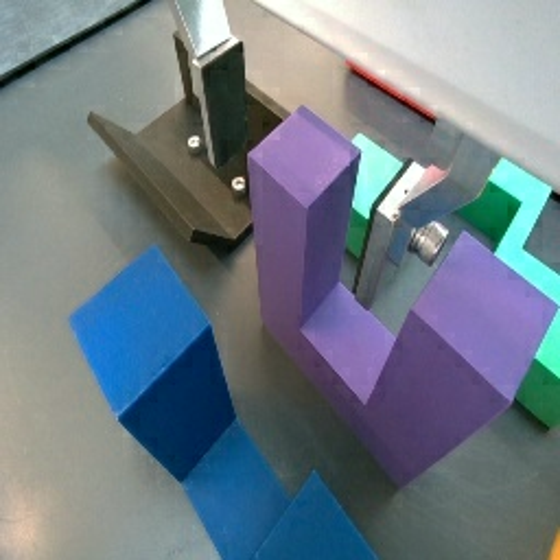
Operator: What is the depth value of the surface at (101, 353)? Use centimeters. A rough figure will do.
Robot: 9 centimeters
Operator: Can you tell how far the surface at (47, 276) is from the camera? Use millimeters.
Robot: 228 millimeters
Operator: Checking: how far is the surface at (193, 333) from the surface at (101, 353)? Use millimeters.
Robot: 25 millimeters
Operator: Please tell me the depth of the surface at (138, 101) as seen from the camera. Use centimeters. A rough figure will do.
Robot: 30 centimeters
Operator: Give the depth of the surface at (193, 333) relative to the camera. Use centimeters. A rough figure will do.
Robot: 9 centimeters
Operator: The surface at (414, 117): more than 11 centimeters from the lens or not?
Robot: yes
